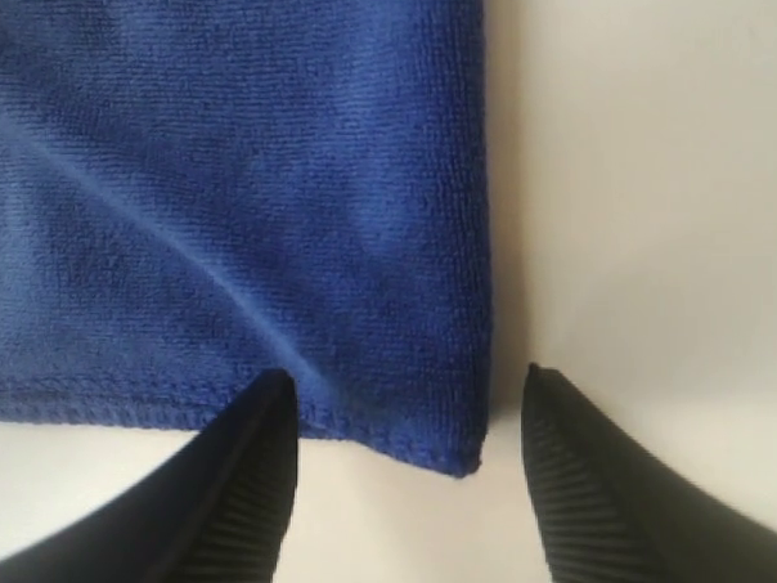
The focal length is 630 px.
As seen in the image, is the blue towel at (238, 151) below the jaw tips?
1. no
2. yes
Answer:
1
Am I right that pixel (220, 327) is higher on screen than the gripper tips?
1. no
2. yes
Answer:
2
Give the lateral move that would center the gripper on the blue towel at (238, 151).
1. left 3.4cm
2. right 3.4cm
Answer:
1
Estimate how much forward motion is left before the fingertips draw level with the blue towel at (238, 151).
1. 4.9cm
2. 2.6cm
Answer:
2
